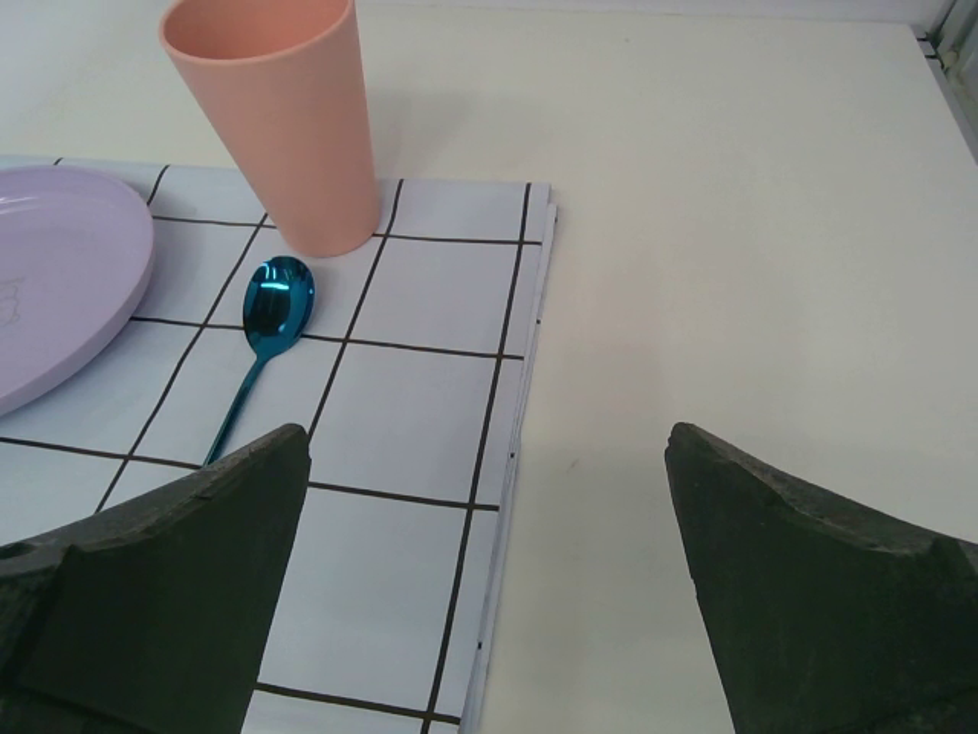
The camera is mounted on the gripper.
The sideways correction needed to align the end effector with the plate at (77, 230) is 25.9cm left.
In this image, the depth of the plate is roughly 37.1cm.
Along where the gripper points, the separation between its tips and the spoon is 14.0cm.
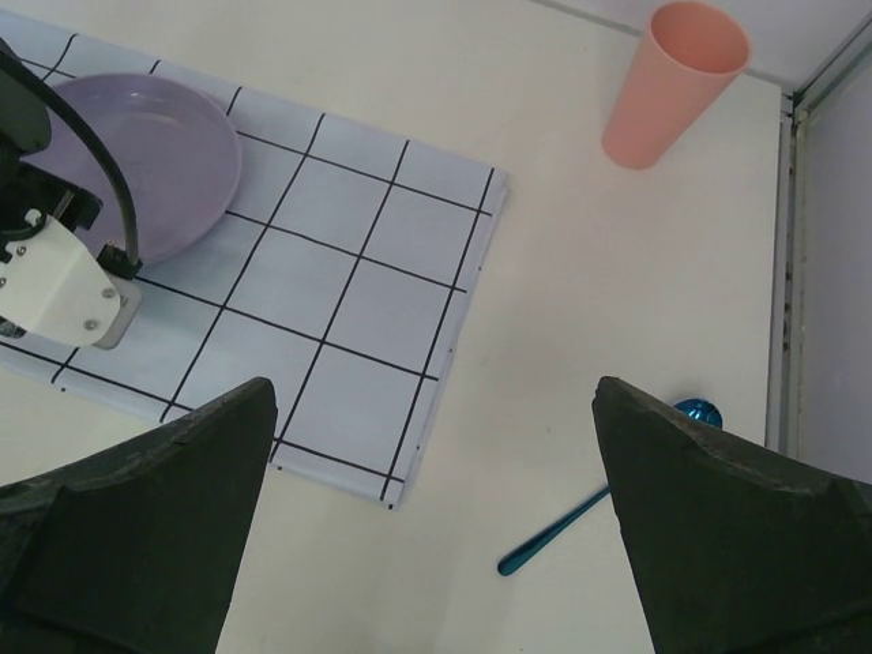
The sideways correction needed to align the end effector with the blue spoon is 5.1cm right.
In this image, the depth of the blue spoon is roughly 36.8cm.
